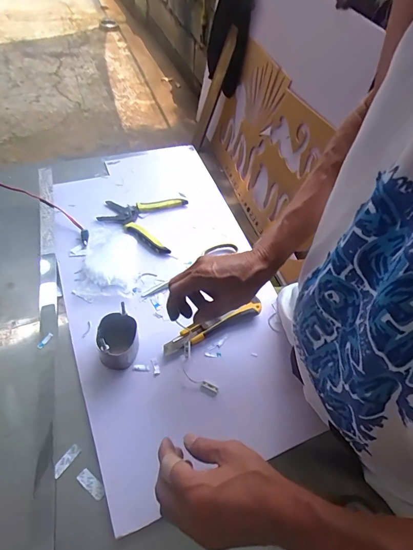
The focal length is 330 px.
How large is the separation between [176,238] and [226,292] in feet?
0.816

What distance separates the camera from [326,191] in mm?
400

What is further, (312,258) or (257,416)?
(257,416)

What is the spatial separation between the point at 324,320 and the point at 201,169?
54.0 centimetres

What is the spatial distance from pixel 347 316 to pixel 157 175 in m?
0.572

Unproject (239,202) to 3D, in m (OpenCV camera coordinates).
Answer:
(0.178, -0.396, 1.827)

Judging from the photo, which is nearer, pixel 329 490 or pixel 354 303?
pixel 354 303

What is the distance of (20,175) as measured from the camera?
0.718 metres

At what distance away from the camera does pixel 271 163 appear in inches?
63.41

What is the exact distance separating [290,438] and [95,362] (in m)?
0.287

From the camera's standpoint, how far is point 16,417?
1.463ft

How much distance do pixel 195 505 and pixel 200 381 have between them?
7.77 inches

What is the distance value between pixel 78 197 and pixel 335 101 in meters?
1.739

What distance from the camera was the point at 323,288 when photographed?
1.008 ft

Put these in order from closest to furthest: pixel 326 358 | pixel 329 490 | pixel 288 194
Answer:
1. pixel 326 358
2. pixel 329 490
3. pixel 288 194

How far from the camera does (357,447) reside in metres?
0.323

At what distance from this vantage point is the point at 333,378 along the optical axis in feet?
1.028

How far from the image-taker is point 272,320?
545 millimetres

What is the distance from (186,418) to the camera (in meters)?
0.452

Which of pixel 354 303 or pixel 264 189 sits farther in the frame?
pixel 264 189

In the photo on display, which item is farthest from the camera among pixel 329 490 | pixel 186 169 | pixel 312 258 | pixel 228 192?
pixel 228 192

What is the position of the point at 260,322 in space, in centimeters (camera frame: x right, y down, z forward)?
(8.7, 7.7, 53.7)

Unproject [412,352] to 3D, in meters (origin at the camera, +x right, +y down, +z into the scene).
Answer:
(0.138, 0.052, 0.224)
